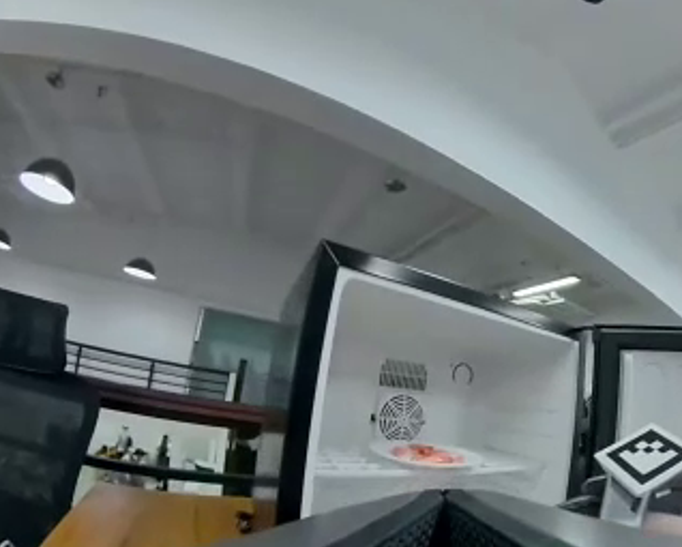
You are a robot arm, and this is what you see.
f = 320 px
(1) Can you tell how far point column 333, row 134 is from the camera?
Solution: It's roughly 1.47 meters from the lens.
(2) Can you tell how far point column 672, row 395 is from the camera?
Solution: It's roughly 0.25 meters from the lens.
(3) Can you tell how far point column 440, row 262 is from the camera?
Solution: It's roughly 4.23 meters from the lens.
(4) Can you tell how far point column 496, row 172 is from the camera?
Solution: It's roughly 1.54 meters from the lens.
